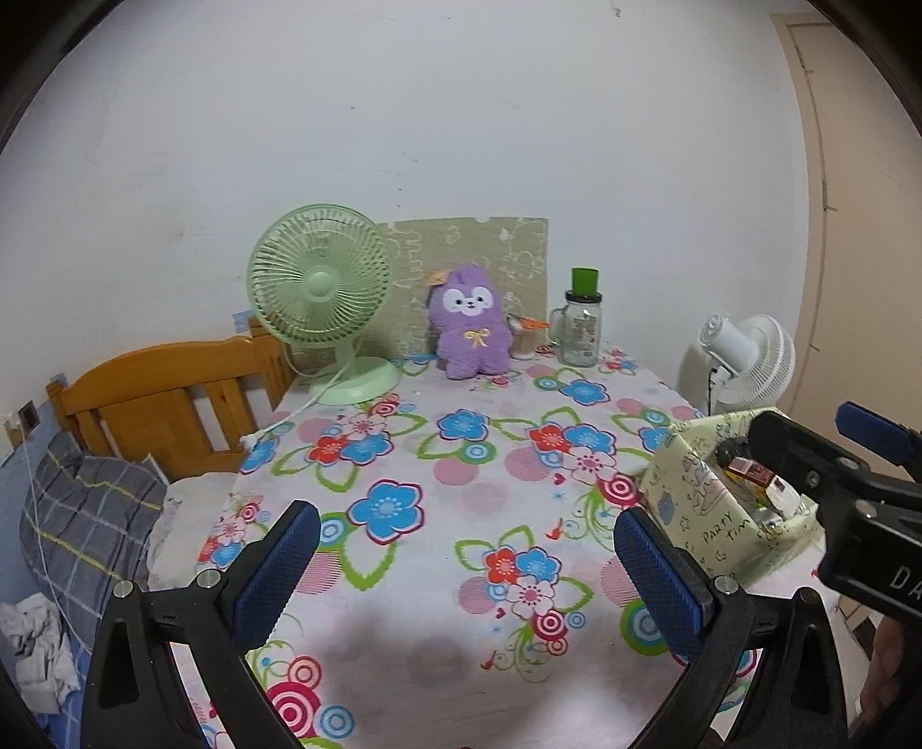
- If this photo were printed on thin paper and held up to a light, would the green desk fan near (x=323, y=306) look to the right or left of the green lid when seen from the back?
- right
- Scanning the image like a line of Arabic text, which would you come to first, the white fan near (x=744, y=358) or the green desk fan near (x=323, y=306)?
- the white fan
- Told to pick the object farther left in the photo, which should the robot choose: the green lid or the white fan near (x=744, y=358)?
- the green lid
